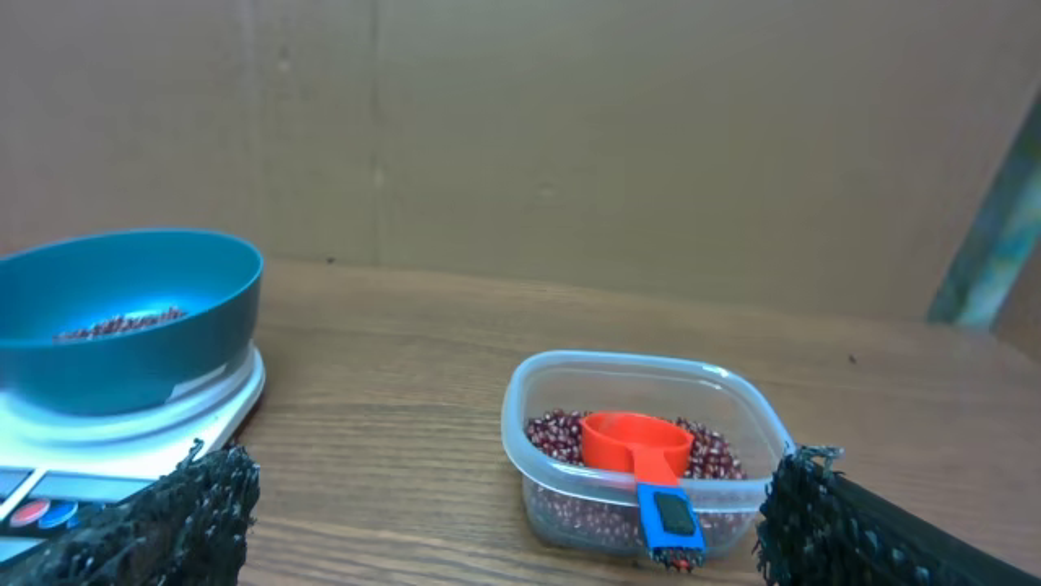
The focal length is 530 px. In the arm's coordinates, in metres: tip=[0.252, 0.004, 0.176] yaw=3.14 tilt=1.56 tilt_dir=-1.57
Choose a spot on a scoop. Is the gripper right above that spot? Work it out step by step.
Scoop: pixel (627, 445)
Going straight down, the gripper lands: below the image
Offset right in the image: about 0.070 m
Offset up in the image: about 0.149 m
Image right, in the arm's axes = (cos(yaw), sin(yaw)) = (cos(3.14), sin(3.14)) = (-1.000, 0.002)
Image up, in the arm's axes = (-sin(yaw), cos(yaw)) = (-0.002, -1.000)
Move = offset right * image right + offset up * image up = 0.070 * (-1.000, 0.002) + 0.149 * (-0.002, -1.000) = (-0.070, -0.149) m
New position = tip + move = (0.252, 0.004) + (-0.070, -0.149) = (0.182, -0.145) m
Length of the move = sqrt((-0.070)^2 + (-0.149)^2) = 0.165 m
Lined up (within 0.02 m)? 0.165 >= 0.02, so no
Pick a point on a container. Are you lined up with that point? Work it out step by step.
Container: pixel (579, 498)
Going straight down, the gripper lands: below the image
Offset right in the image: about 0.044 m
Offset up in the image: about 0.123 m
Image right, in the arm's axes = (cos(yaw), sin(yaw)) = (cos(3.14), sin(3.14)) = (-1.000, 0.002)
Image up, in the arm's axes = (-sin(yaw), cos(yaw)) = (-0.002, -1.000)
Move = offset right * image right + offset up * image up = 0.044 * (-1.000, 0.002) + 0.123 * (-0.002, -1.000) = (-0.044, -0.123) m
New position = tip + move = (0.252, 0.004) + (-0.044, -0.123) = (0.208, -0.119) m
Length of the move = sqrt((-0.044)^2 + (-0.123)^2) = 0.131 m
Lined up (within 0.02 m)? 0.131 >= 0.02, so no
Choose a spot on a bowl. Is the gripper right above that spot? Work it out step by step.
Bowl: pixel (77, 282)
Going straight down, the gripper lands: below the image
Offset right in the image: about -0.309 m
Offset up in the image: about 0.272 m
Image right, in the arm's axes = (cos(yaw), sin(yaw)) = (cos(3.14), sin(3.14)) = (-1.000, 0.002)
Image up, in the arm's axes = (-sin(yaw), cos(yaw)) = (-0.002, -1.000)
Move = offset right * image right + offset up * image up = -0.309 * (-1.000, 0.002) + 0.272 * (-0.002, -1.000) = (0.308, -0.273) m
New position = tip + move = (0.252, 0.004) + (0.308, -0.273) = (0.560, -0.269) m
Length of the move = sqrt(0.308^2 + (-0.273)^2) = 0.412 m
Lined up (within 0.02 m)? 0.412 >= 0.02, so no
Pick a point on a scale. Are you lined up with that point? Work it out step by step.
Scale: pixel (82, 461)
Going straight down, the gripper lands: below the image
Offset right in the image: about -0.233 m
Offset up in the image: about 0.157 m
Image right, in the arm's axes = (cos(yaw), sin(yaw)) = (cos(3.14), sin(3.14)) = (-1.000, 0.002)
Image up, in the arm's axes = (-sin(yaw), cos(yaw)) = (-0.002, -1.000)
Move = offset right * image right + offset up * image up = -0.233 * (-1.000, 0.002) + 0.157 * (-0.002, -1.000) = (0.233, -0.157) m
New position = tip + move = (0.252, 0.004) + (0.233, -0.157) = (0.485, -0.153) m
Length of the move = sqrt(0.233^2 + (-0.157)^2) = 0.281 m
Lined up (within 0.02 m)? 0.281 >= 0.02, so no
